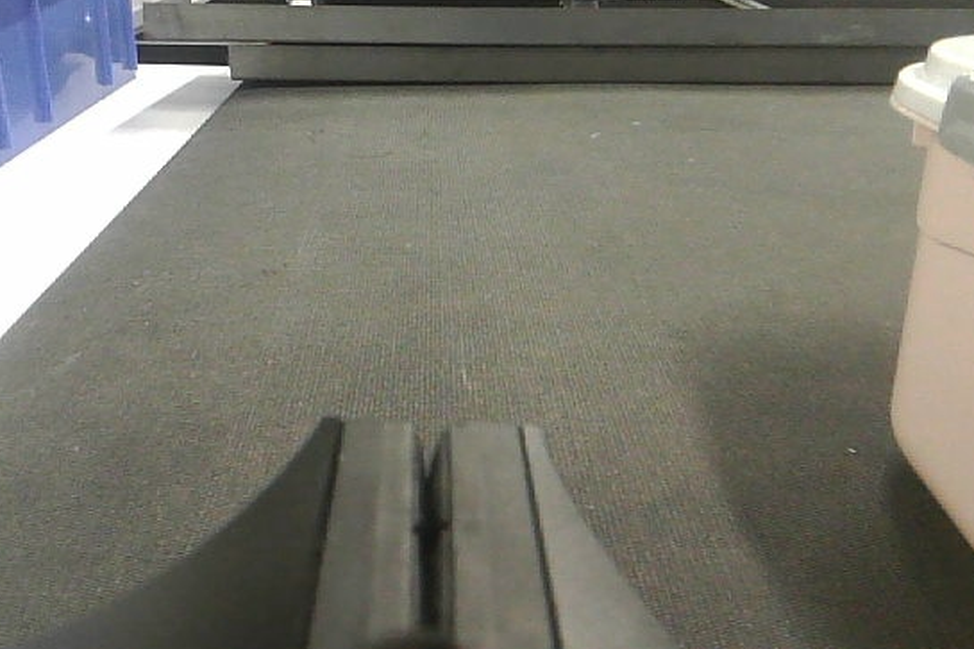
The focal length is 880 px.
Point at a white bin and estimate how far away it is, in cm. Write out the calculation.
Location: (948, 385)
Edge pixels: (946, 42), (946, 510)
Span in the image = 510 - 42 = 468 px
Real span ≈ 15.8 cm
Distance from the camera = focal length × real span / span in the image = 880 × 15.8 / 468 = 29.7 cm
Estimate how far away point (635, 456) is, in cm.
34.9
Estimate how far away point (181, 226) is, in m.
0.606
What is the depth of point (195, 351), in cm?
43.5
